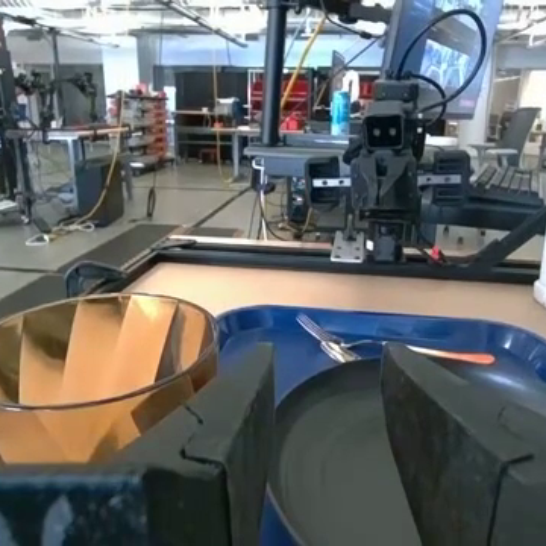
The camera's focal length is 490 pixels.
Aligning the claw with the black plate at (x=335, y=486) in the end effector's frame takes 2.1 cm right and 17.0 cm down.
Measured from the camera, the black plate at (x=335, y=486) is 30.4 cm away.
